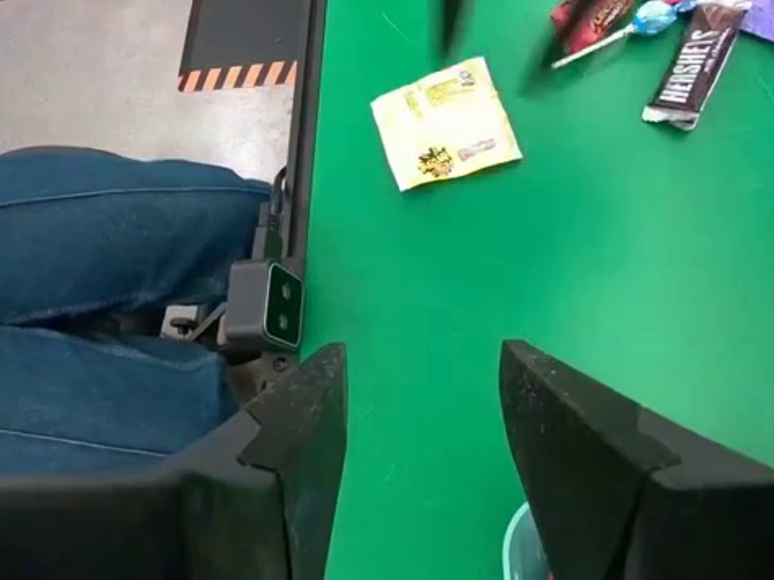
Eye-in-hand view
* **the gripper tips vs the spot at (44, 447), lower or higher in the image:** higher
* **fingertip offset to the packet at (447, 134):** right by 37mm / up by 27mm / forward by 256mm
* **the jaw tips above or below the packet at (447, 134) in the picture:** below
